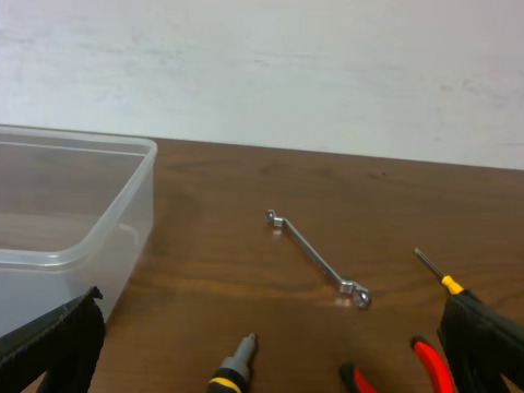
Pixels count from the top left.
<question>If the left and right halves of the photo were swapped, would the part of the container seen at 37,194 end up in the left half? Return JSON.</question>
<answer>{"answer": "no"}</answer>
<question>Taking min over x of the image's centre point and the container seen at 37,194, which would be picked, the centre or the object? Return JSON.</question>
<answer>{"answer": "the object"}</answer>
